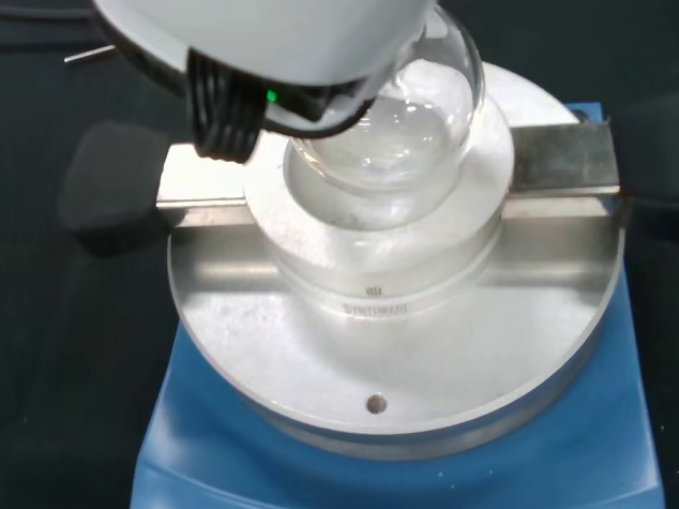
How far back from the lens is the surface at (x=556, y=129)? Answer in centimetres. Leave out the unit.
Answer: 19.0
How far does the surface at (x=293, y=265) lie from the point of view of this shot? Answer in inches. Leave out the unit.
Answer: 7.4
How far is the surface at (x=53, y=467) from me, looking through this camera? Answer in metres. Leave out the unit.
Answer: 0.272
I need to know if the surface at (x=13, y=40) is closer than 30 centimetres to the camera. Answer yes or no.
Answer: no
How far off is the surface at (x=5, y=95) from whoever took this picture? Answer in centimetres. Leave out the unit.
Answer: 38.7
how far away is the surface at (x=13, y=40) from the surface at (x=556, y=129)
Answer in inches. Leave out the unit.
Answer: 14.1
